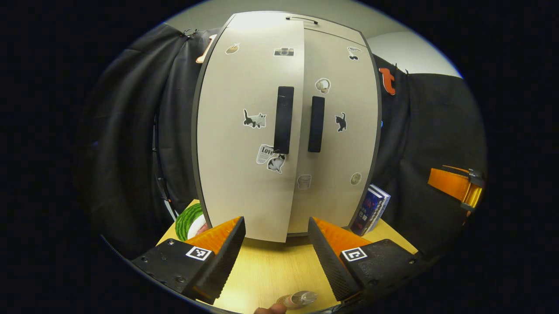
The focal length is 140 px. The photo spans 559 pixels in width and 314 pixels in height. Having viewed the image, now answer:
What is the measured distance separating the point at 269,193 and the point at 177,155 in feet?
1.887

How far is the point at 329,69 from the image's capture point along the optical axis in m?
0.234

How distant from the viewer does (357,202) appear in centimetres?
34.5

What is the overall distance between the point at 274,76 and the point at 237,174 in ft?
0.732

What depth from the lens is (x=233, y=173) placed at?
0.265 m

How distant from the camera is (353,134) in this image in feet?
0.924

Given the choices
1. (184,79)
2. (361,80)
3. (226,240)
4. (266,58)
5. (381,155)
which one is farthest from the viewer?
(381,155)

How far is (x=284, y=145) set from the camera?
236mm

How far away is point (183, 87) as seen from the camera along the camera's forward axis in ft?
1.621

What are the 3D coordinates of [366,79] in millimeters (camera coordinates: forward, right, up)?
(246, 218, 228)

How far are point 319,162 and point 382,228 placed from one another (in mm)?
569

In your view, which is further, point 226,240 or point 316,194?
point 316,194

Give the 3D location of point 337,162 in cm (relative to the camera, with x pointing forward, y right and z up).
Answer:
(29.7, 13.1, -0.8)

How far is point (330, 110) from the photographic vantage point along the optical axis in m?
0.261

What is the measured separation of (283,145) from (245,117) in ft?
0.296

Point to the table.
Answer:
(270, 266)

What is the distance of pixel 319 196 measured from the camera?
12.55 inches

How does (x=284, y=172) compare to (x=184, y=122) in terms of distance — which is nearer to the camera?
(x=284, y=172)
